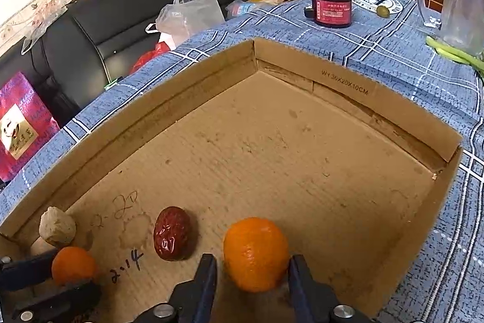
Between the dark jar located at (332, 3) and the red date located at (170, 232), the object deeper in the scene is the dark jar.
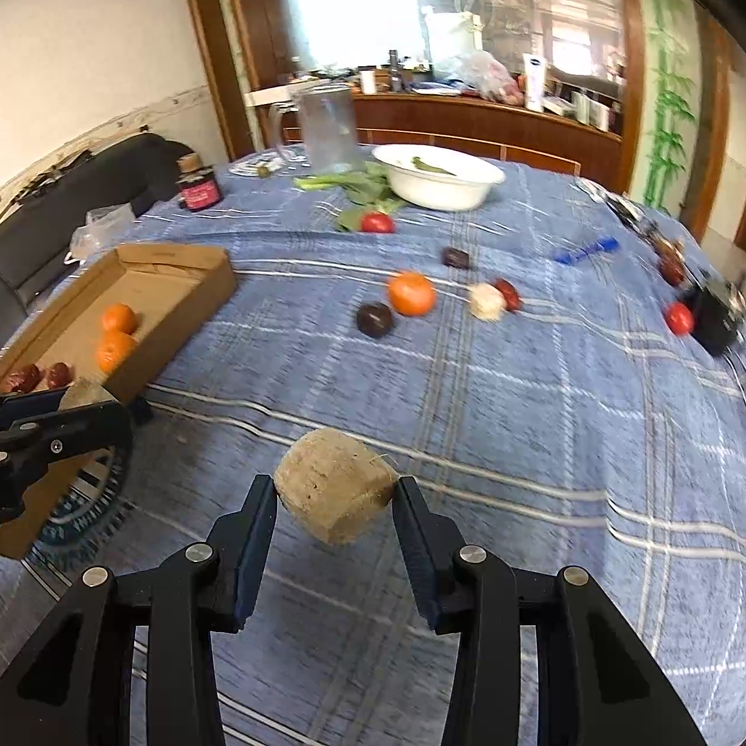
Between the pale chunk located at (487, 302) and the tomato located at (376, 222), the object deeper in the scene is the tomato.
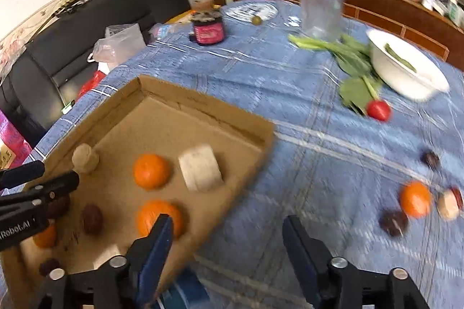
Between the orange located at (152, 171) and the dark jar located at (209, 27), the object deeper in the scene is the dark jar.
